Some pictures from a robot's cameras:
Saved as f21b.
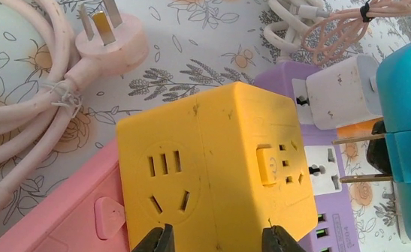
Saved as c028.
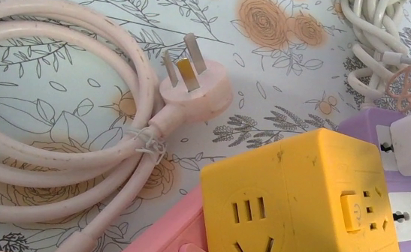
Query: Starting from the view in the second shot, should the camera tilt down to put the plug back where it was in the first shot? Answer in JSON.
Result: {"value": "yes"}
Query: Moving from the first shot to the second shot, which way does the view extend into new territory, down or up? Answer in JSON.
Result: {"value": "up"}
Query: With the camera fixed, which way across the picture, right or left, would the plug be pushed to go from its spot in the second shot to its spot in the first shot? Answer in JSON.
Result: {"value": "left"}
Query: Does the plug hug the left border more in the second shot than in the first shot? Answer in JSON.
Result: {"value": "no"}
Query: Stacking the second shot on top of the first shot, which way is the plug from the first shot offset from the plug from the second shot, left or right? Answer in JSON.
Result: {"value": "left"}
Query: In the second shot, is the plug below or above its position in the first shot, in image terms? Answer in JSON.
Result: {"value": "below"}
